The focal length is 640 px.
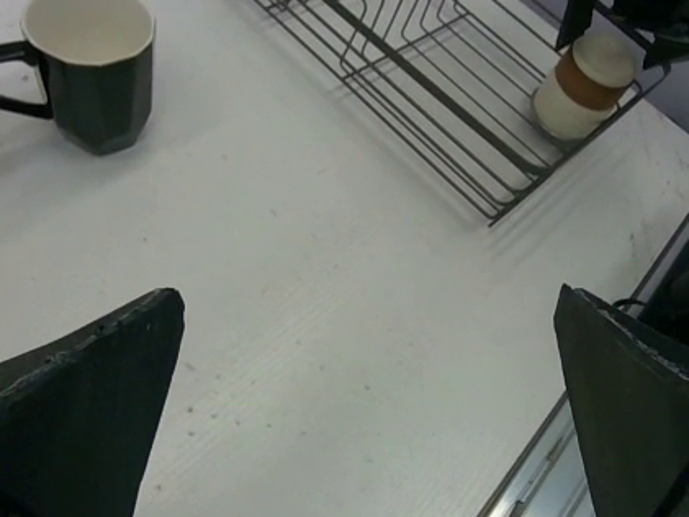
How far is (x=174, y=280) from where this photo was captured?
1.567 feet

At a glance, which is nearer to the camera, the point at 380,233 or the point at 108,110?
the point at 108,110

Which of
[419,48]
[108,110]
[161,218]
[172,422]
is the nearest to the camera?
[172,422]

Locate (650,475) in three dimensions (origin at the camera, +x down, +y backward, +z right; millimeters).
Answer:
(34, -97, 48)

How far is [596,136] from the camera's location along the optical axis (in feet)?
1.997

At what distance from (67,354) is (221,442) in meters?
0.342

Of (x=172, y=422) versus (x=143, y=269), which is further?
(x=143, y=269)

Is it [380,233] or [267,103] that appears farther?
[267,103]

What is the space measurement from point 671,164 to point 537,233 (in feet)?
0.734

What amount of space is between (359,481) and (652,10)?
1.369 feet

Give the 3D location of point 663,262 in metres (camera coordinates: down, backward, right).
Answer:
(0.004, -0.601, 0.313)

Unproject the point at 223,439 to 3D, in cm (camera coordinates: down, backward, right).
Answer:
(11.8, -43.1, -7.8)

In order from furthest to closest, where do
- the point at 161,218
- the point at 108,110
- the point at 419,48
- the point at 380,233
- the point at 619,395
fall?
the point at 419,48, the point at 380,233, the point at 161,218, the point at 108,110, the point at 619,395

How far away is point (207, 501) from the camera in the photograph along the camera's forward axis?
16.18 inches

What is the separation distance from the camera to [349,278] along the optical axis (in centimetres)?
51.2

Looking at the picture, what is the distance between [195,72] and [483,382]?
1.210 ft

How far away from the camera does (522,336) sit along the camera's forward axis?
0.523 metres

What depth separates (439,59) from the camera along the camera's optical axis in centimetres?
66.8

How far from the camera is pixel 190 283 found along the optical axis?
1.572 feet

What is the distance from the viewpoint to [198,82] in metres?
0.576

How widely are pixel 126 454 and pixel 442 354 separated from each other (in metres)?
0.393

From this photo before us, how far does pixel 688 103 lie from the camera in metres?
0.742

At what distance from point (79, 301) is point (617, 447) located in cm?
41.4
